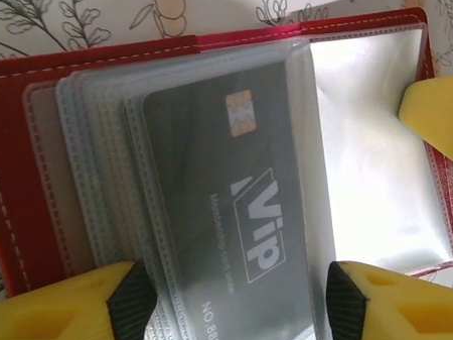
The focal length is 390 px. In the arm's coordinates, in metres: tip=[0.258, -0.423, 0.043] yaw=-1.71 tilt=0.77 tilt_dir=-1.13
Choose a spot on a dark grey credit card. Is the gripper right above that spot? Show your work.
Dark grey credit card: pixel (228, 186)
Going straight down, the gripper lands at: (228, 274)
Offset right in the picture ≈ 0.000 m
Offset up in the picture ≈ 0.022 m
Picture right, in the arm's axes = (cos(yaw), sin(yaw)) = (cos(-1.71), sin(-1.71)) = (-0.139, -0.990)
Picture up, in the arm's axes = (-sin(yaw), cos(yaw)) = (0.990, -0.139)
Move = offset right × picture right + offset up × picture up = 0.000 × (-0.139, -0.990) + 0.022 × (0.990, -0.139) = (0.022, -0.003) m
New position = tip + move = (0.258, -0.423) + (0.022, -0.003) = (0.280, -0.426) m
Length of the move = √(0.022² + (-0.003)²) = 0.022 m
Lined up (within 0.02 m)? 0.022 ≥ 0.02, so no
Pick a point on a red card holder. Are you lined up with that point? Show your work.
Red card holder: pixel (1, 166)
Going straight down, the gripper lands at: (228, 274)
Offset right in the picture ≈ -0.045 m
Offset up in the picture ≈ 0.029 m
Picture right, in the arm's axes = (cos(yaw), sin(yaw)) = (cos(-1.71), sin(-1.71)) = (-0.139, -0.990)
Picture up, in the arm's axes = (-sin(yaw), cos(yaw)) = (0.990, -0.139)
Move = offset right × picture right + offset up × picture up = -0.045 × (-0.139, -0.990) + 0.029 × (0.990, -0.139) = (0.035, 0.041) m
New position = tip + move = (0.258, -0.423) + (0.035, 0.041) = (0.293, -0.382) m
Length of the move = √(0.035² + 0.041²) = 0.054 m
Lined up (within 0.02 m)? 0.054 ≥ 0.02, so no
